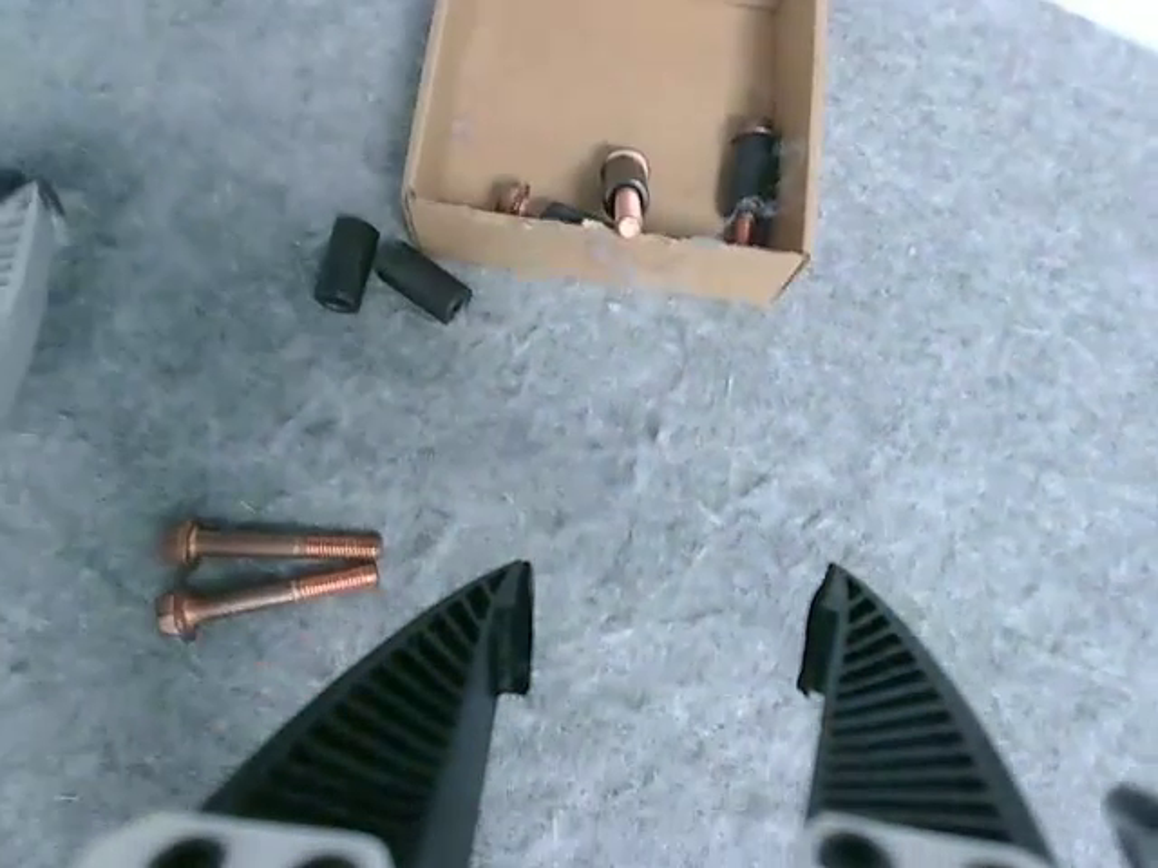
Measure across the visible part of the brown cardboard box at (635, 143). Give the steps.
Actual size: about 15.2 cm
Endpoints: (411, 132), (818, 152)
Size in the image = sqrt((818 - 411)^2 + (152 - 132)^2) = 407 px
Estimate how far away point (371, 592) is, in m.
0.303
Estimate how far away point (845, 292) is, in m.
0.355
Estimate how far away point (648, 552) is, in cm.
31.7
